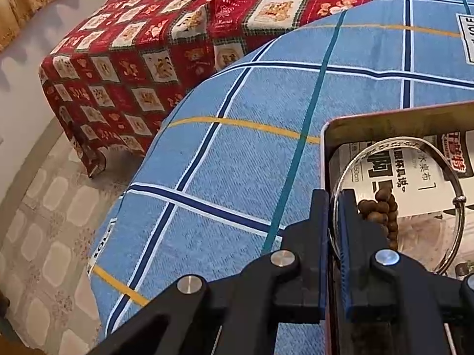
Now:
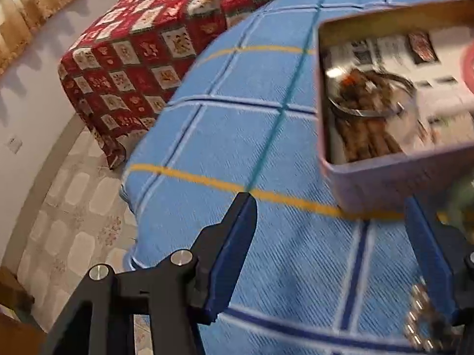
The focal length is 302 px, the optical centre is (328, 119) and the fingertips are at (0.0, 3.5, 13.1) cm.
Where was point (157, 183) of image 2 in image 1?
[124, 310]
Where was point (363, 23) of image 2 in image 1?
[386, 121]
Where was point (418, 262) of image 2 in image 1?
out of view
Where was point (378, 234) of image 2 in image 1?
out of view
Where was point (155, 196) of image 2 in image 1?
[123, 328]
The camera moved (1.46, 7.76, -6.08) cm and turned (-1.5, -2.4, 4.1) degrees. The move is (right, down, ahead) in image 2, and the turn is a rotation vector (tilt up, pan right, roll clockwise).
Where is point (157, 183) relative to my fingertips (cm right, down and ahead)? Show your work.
Match in image 1: (124, 310)
Lens distortion: too large to triangulate
Depth: about 20.0 cm
Right of the camera: about -13.1 cm
Down from the camera: about 4.9 cm
From the fingertips = (right, down, depth) - fingertips = (-13.1, 4.9, 20.0) - (0.0, 3.5, 13.1) = (-13.1, 1.4, 6.9) cm
Would the fingertips close on that exact spot? no
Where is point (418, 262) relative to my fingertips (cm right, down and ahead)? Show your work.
Match in image 1: out of view, so can't triangulate
Depth: about 9.4 cm
Right of the camera: about 3.2 cm
Down from the camera: about 5.1 cm
From the fingertips = (right, down, depth) - fingertips = (3.2, 5.1, 9.4) - (0.0, 3.5, 13.1) = (3.2, 1.6, -3.7) cm
Would the fingertips close on that exact spot? maybe
